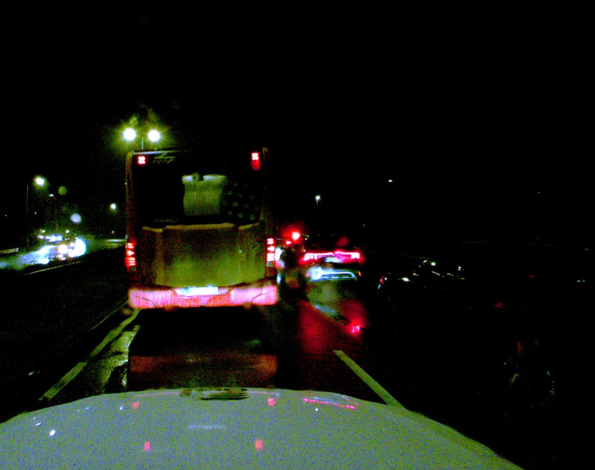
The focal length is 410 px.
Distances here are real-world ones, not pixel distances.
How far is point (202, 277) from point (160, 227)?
3.87 ft

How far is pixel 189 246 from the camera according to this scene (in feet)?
21.1

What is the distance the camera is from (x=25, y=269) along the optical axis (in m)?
7.72

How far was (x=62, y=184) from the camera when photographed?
59.3 metres

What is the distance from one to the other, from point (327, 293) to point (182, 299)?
4390 mm

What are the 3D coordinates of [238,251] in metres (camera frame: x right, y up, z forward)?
(-0.96, -0.27, 6.63)

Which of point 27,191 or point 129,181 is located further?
point 27,191

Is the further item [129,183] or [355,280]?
[355,280]

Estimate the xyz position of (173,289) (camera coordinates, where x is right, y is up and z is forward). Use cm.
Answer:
(-200, -89, 640)

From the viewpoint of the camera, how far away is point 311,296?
10.3m

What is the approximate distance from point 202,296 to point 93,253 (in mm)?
10830

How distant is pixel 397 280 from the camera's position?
667 cm

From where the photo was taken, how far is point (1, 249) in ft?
110

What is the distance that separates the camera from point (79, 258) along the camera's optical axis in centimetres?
1202

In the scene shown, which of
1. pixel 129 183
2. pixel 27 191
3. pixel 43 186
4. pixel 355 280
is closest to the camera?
pixel 129 183

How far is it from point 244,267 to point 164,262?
1322 mm

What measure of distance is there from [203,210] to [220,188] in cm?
45

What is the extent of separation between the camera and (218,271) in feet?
21.4

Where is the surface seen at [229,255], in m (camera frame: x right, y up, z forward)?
(-1.10, -0.34, 6.56)

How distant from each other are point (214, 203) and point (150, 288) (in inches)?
67.9

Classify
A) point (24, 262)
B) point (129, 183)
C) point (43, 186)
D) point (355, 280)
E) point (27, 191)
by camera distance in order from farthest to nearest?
point (43, 186)
point (27, 191)
point (355, 280)
point (24, 262)
point (129, 183)

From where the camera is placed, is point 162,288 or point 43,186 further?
point 43,186

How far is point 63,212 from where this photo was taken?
61.8 meters
